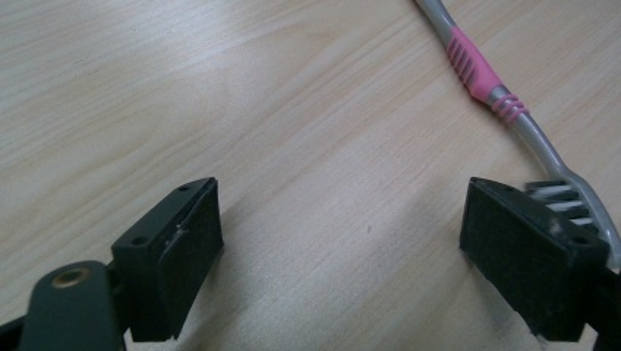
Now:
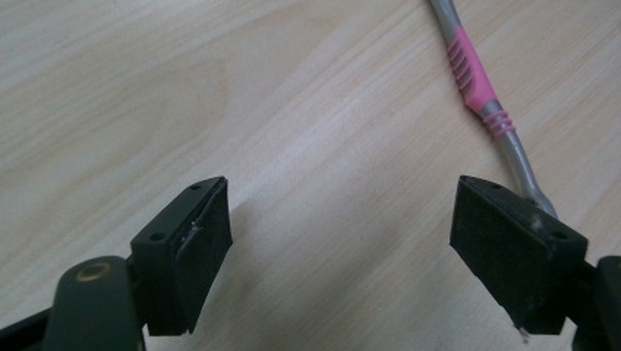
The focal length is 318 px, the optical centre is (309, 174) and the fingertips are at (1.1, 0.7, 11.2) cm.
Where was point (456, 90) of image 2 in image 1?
[460, 85]
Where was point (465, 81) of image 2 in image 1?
[467, 73]
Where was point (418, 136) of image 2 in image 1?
[423, 128]
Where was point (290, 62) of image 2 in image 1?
[291, 68]
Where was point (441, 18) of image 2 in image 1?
[437, 26]
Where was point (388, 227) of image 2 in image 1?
[399, 216]
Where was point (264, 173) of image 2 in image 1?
[260, 166]
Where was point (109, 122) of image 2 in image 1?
[113, 123]
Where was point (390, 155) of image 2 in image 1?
[395, 146]
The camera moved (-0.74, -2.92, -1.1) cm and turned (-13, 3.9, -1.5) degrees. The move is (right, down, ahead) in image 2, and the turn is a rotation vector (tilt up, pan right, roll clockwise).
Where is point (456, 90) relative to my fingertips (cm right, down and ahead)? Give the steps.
In image 1: (460, 85)
Lens distortion: small
Without the rotation = (460, 85) rotated by (13, -3.9, 1.5) degrees = (450, 9)
Disparity in y = 9 - 90 = -81 px
Pixels from centre = 9 - 174 = -165 px
Depth = (focal length * move down - pixels from centre * move ahead) / disparity = (318 * (-2.92) - (-165) * (-1.1)) / (-81) = (-928.56 - 181.5) / (-81) = -1110.06 / (-81) = 13.7 cm
Right of the camera = (x - centre x) * depth / focal length = (456 - 309) * 13.7 / 318 = 6.3 cm
Down from the camera = (y - centre y) * depth / focal length = (90 - 174) * 13.7 / 318 = -3.6 cm
Offset = (right, down, depth) - fingertips = (6.3, -3.6, 13.7) - (1.1, 0.7, 11.2) = (5.2, -4.3, 2.5) cm
Between the fingers? no
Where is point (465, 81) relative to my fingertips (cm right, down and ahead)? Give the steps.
In image 1: (467, 73)
Lens distortion: small
Without the rotation = (467, 73) rotated by (13, -3.9, 1.5) degrees = (459, -5)
Disparity in y = -5 - 81 = -86 px
Pixels from centre = -5 - 174 = -179 px
Depth = (focal length * move down - pixels from centre * move ahead) / disparity = (318 * (-2.92) - (-179) * (-1.1)) / (-86) = (-928.56 - 196.9) / (-86) = -1125.46 / (-86) = 13.1 cm
Right of the camera = (x - centre x) * depth / focal length = (465 - 309) * 13.1 / 318 = 6.4 cm
Down from the camera = (y - centre y) * depth / focal length = (81 - 174) * 13.1 / 318 = -3.8 cm
Offset = (right, down, depth) - fingertips = (6.4, -3.8, 13.1) - (1.1, 0.7, 11.2) = (5.3, -4.5, 1.9) cm
Between the fingers? no
